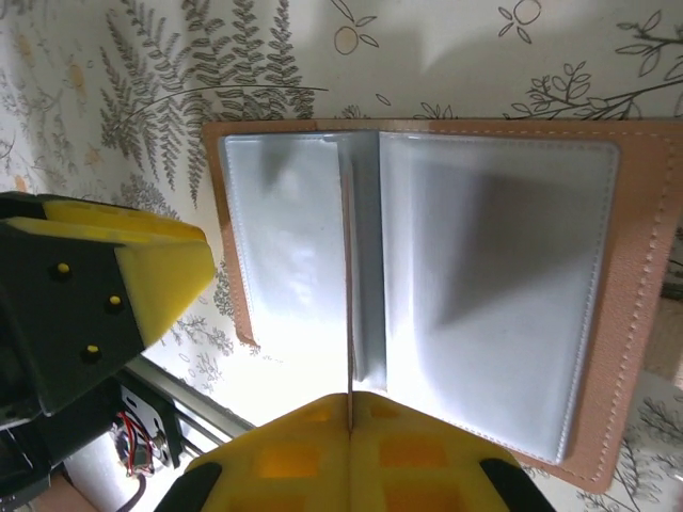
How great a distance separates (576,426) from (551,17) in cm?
10.7

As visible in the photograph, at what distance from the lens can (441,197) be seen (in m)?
0.115

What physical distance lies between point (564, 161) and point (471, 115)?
0.095 ft

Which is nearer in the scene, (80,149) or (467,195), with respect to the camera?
(467,195)

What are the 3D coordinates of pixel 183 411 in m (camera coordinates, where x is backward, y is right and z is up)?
(-0.308, -0.120, -0.116)

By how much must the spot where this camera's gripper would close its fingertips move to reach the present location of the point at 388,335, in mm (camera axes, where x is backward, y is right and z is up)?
(-52, 14, 8)

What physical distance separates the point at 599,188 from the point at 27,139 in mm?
359

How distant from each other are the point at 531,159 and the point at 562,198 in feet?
0.039

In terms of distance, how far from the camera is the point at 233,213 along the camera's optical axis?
6.82 inches

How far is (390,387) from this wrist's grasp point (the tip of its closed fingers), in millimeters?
65

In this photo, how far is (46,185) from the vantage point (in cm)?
30.6

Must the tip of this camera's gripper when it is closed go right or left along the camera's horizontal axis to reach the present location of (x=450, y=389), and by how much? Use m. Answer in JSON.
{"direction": "right", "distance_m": 0.034}

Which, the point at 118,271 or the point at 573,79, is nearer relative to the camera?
the point at 573,79

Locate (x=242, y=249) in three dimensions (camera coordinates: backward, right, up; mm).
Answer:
(-176, -43, 3)

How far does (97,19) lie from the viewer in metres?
0.196

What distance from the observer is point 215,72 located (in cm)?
16.3

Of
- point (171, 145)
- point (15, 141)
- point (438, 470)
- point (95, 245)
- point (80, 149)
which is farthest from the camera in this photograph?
point (15, 141)

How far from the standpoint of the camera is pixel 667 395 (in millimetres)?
109

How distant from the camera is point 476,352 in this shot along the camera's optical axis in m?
0.126

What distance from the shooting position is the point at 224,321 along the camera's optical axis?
22.6cm

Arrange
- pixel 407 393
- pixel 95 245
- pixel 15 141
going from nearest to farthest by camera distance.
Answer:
1. pixel 95 245
2. pixel 407 393
3. pixel 15 141

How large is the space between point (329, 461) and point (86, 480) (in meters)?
0.725

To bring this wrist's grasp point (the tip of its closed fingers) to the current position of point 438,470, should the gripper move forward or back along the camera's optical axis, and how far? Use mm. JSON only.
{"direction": "back", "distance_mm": 33}

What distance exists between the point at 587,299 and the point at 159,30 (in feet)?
0.616

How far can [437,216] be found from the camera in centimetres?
11.8

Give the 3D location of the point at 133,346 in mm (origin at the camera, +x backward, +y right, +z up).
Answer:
(-135, -69, -30)

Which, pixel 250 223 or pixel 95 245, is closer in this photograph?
pixel 95 245
